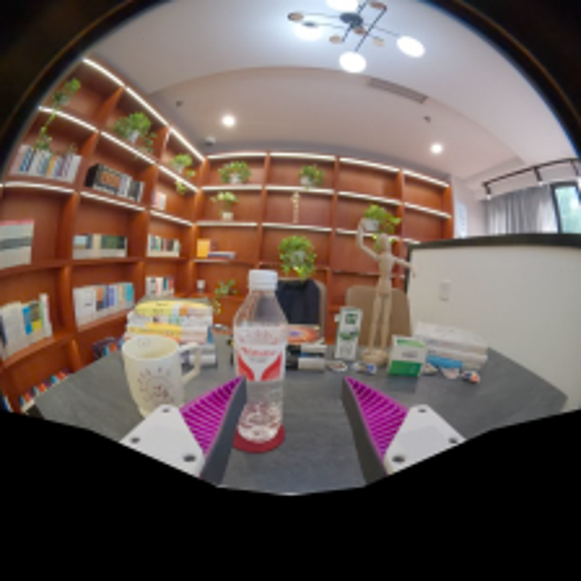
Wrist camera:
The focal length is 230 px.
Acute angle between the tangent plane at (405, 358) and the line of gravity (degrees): 0
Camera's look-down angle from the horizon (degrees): 8
